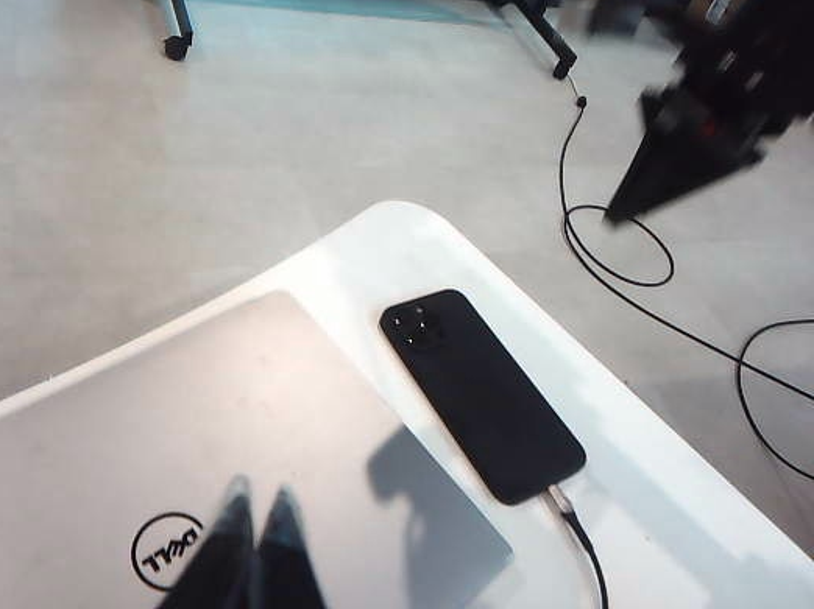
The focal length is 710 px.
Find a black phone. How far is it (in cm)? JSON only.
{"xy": [477, 390], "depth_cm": 49.4}
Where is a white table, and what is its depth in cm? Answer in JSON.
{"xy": [665, 483], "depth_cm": 49.8}
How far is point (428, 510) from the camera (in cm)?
41.7
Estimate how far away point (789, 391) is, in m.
1.552
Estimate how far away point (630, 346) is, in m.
1.540
